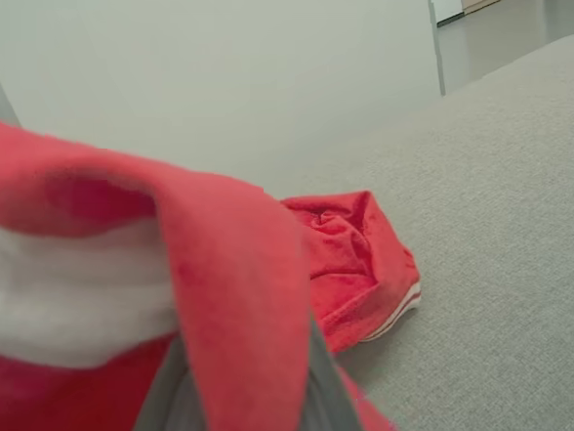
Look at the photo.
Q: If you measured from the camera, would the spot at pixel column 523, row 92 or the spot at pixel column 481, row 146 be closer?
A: The spot at pixel column 481, row 146
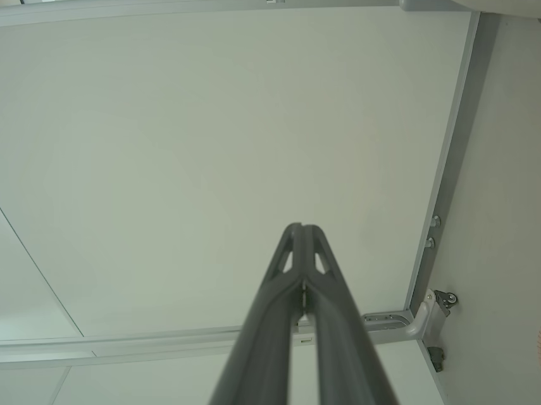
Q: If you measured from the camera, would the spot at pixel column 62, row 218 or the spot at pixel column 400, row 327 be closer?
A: The spot at pixel column 62, row 218
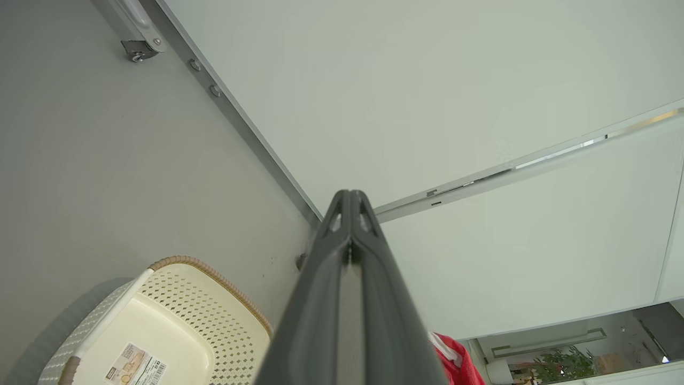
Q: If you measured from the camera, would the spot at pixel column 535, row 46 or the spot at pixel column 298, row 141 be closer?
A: The spot at pixel column 535, row 46
